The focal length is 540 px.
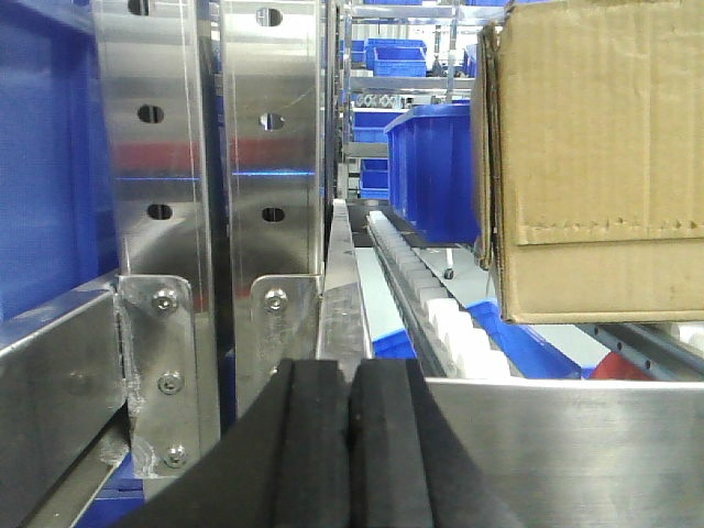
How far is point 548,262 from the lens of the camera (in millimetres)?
338

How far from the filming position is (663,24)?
302 mm

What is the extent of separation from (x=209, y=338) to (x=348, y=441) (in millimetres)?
208

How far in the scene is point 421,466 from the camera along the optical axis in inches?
3.08

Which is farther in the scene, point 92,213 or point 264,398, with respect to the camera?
point 92,213

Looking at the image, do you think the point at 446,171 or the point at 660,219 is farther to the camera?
the point at 446,171

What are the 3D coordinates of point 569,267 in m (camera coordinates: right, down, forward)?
(0.141, 0.017, 0.333)

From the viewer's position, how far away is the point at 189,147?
266mm

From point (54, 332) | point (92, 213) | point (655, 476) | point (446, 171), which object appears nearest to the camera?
point (655, 476)

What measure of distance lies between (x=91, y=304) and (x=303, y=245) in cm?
11.7

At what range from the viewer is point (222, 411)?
312 millimetres

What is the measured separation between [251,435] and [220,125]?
194mm

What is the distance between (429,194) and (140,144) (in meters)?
0.478

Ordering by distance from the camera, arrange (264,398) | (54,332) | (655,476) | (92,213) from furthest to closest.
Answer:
(92,213) → (54,332) → (655,476) → (264,398)

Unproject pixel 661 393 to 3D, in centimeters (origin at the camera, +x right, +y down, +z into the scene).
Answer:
(11.0, 5.2, 18.6)

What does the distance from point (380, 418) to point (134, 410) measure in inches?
10.66

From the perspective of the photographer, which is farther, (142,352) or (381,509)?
(142,352)

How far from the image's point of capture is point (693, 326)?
0.355 m

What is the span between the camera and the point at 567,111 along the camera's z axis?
0.303 m

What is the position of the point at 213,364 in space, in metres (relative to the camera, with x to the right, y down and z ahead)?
(-0.067, 0.067, 0.291)

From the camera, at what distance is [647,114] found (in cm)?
30.2

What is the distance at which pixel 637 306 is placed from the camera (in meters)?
0.338

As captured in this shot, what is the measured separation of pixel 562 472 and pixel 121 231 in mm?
220
